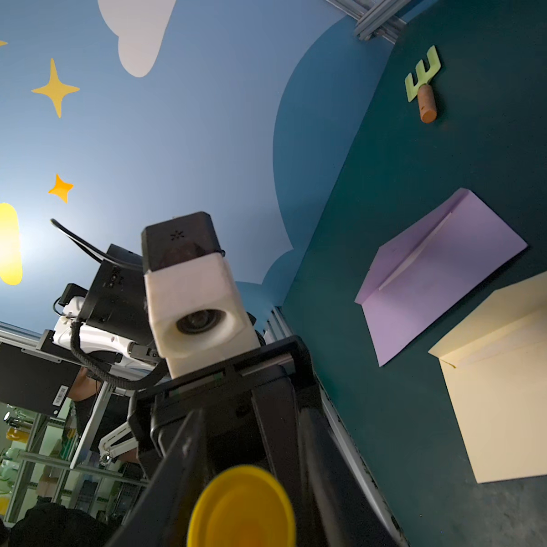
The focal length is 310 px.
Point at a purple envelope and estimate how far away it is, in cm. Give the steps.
Pixel: (433, 263)
Endpoints: (396, 236), (453, 304)
Size in the image = sqrt((453 - 396)^2 + (304 - 236)^2) = 89 px
Physical size: about 10.9 cm
Depth = focal length * physical size / size in the image = 310 * 10.9 / 89 = 38.0 cm
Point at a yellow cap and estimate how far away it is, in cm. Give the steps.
Pixel: (241, 515)
Endpoints: (195, 505), (291, 505)
Size in the image = 291 - 195 = 96 px
Physical size: about 2.4 cm
Depth = focal length * physical size / size in the image = 310 * 2.4 / 96 = 7.8 cm
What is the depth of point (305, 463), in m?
0.080
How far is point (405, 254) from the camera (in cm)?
44.2
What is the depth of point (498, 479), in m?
0.259
